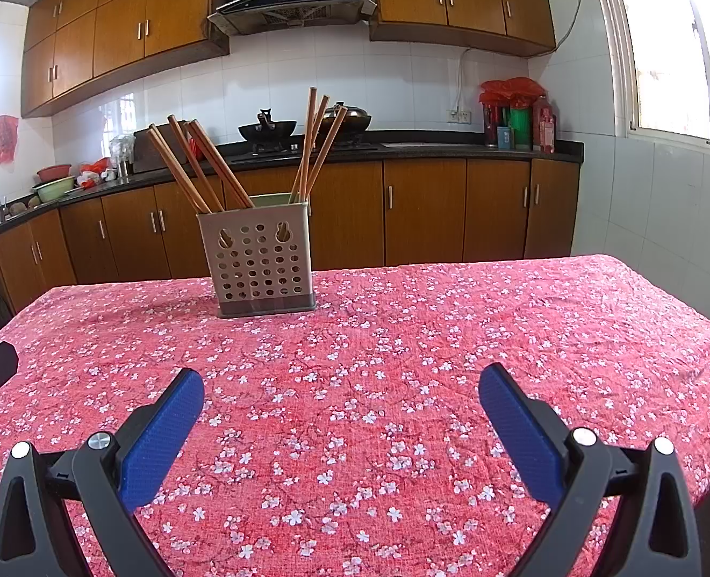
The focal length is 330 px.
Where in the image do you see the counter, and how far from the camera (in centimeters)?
(486, 152), 145.7 centimeters

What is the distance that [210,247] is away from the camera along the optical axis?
37.1 cm

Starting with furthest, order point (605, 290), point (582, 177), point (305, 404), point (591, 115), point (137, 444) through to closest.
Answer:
point (582, 177) → point (591, 115) → point (605, 290) → point (305, 404) → point (137, 444)

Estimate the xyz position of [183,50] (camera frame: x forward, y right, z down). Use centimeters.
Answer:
(132.1, -95.7, -133.1)

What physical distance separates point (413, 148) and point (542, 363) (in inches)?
57.88

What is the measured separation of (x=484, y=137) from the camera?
6.327ft

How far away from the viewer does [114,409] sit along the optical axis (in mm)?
249

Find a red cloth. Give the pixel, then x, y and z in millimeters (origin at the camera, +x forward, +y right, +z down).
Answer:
(397,409), at (272, 37, 104)

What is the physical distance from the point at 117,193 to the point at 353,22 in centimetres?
171.5

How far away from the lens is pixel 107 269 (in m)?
1.556

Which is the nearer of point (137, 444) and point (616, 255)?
point (137, 444)

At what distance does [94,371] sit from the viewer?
11.55 inches

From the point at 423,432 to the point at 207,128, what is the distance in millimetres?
2167

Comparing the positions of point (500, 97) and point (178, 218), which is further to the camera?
point (500, 97)

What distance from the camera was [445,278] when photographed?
0.510 meters

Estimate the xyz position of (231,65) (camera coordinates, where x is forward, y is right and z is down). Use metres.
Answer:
(1.640, -0.767, -1.398)

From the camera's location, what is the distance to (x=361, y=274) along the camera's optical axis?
53.1 centimetres

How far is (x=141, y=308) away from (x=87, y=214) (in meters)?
1.600

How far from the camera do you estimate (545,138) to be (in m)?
1.505
